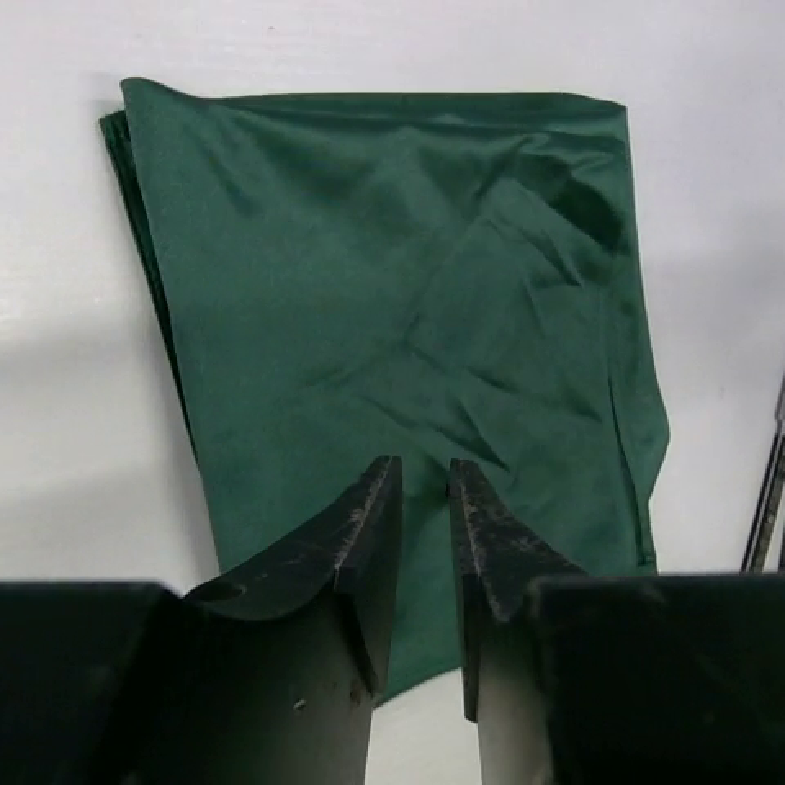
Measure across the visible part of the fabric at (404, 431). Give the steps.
Actual size ≈ 25.1 cm
Edge pixels: (360, 95), (436, 672)
Size in pixels = sqrt((436 - 360)^2 + (672 - 95)^2) = 582 px
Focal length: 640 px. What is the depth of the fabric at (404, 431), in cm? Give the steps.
Depth = focal length * actual size / size in pixels = 640 * 25.1 / 582 = 27.6 cm
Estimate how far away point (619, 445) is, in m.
0.349
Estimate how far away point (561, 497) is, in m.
0.328
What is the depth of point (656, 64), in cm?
35.5
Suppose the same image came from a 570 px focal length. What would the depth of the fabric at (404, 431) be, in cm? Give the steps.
Depth = focal length * actual size / size in pixels = 570 * 25.1 / 582 = 24.6 cm
